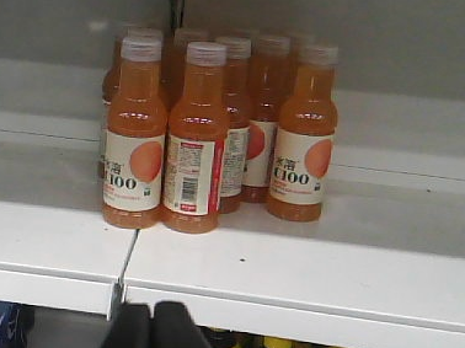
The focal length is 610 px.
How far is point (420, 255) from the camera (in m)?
0.647
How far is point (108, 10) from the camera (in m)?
0.809
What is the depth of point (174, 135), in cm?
62.4
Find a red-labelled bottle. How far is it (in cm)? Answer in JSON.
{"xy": [198, 121], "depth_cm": 61.3}
